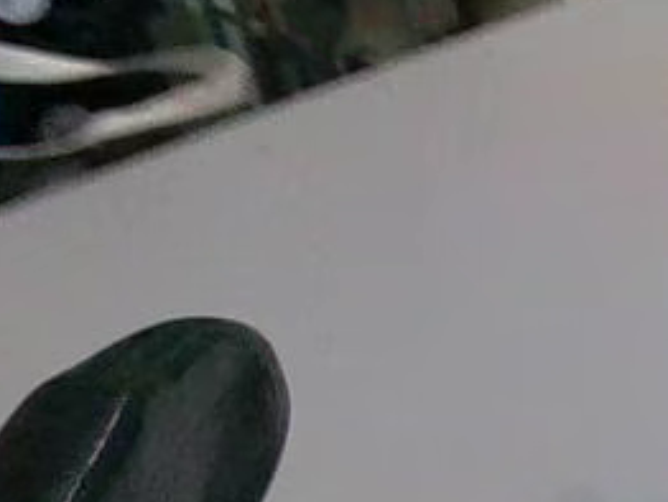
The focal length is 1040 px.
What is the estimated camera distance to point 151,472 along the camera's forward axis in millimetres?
77

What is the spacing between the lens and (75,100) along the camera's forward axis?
76.3 cm

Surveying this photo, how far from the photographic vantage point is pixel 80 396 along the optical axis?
8.0 cm

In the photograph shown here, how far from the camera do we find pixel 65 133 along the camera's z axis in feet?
2.381

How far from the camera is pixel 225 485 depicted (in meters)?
0.094

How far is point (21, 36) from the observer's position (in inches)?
34.52
